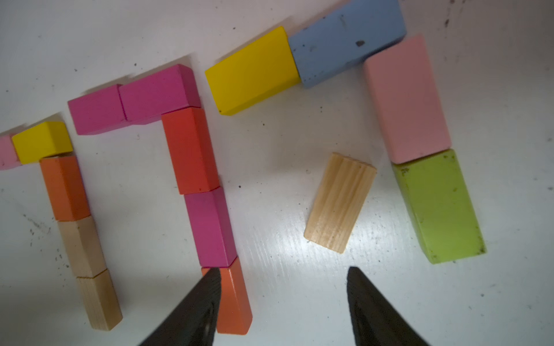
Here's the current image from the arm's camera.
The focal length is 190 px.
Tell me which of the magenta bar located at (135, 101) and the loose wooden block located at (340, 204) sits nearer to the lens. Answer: loose wooden block
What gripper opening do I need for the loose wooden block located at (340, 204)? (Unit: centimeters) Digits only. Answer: 3.1
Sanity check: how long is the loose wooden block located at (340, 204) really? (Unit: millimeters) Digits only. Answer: 61
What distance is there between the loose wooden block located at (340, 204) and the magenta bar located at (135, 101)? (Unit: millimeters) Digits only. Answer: 174
